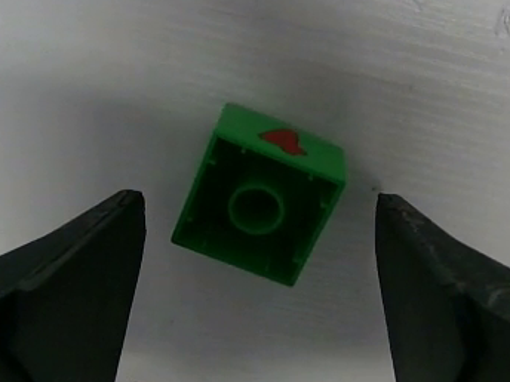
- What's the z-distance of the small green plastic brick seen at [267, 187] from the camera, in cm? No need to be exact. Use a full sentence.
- From the lens, the small green plastic brick seen at [267, 187] is about 13 cm away.
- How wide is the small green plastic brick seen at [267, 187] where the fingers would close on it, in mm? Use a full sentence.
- The small green plastic brick seen at [267, 187] measures 31 mm across.
